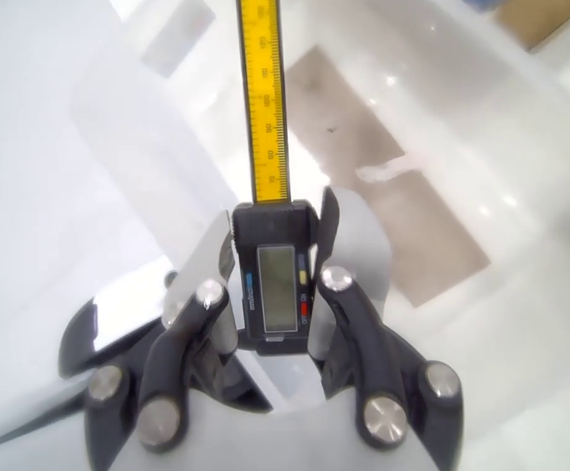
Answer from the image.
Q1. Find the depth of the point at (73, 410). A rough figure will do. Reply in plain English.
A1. 369 millimeters, roughly.

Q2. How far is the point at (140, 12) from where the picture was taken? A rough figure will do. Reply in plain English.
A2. Its depth is about 289 millimeters.

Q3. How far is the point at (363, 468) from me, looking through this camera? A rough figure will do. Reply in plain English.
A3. About 54 millimeters.

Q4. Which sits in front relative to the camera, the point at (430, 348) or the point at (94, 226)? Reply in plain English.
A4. The point at (430, 348) is closer to the camera.

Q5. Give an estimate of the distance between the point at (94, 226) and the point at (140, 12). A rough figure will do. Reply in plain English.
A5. About 1127 millimeters, straight-line.

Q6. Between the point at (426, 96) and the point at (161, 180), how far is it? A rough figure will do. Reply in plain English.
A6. My estimate is 246 millimeters.

